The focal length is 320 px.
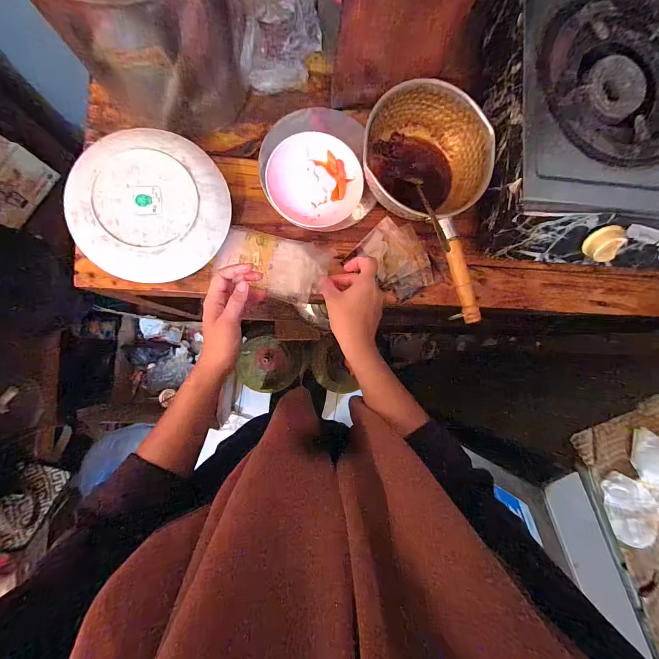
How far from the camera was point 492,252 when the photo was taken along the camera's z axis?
1.594ft

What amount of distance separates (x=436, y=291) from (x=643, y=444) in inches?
12.07

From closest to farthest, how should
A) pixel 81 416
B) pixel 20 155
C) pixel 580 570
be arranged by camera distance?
pixel 580 570, pixel 20 155, pixel 81 416

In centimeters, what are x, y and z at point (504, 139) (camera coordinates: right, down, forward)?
(24.6, -26.6, 45.2)

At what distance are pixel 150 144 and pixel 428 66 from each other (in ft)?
1.250

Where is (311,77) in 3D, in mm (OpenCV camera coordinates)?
(-28, -385, 493)

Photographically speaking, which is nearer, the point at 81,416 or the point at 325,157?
the point at 325,157

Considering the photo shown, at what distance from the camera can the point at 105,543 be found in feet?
1.058

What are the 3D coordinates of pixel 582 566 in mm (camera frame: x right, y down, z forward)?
(294, 275, 374)

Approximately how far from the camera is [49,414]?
2.862 feet

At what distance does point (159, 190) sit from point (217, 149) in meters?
0.131

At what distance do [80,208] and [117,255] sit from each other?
0.226ft

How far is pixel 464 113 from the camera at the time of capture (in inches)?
18.40

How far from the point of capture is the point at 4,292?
0.785 m

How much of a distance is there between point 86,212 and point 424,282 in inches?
17.89

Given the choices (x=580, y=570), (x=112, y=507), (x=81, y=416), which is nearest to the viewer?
(x=112, y=507)

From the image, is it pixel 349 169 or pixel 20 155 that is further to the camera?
pixel 20 155

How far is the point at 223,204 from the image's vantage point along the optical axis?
1.399ft

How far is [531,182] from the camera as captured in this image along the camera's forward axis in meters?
0.417

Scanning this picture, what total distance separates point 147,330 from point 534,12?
137.2 cm

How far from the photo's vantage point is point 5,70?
2.199ft

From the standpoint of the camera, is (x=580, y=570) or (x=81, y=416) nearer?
(x=580, y=570)

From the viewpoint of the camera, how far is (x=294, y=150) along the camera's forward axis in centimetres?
47.1
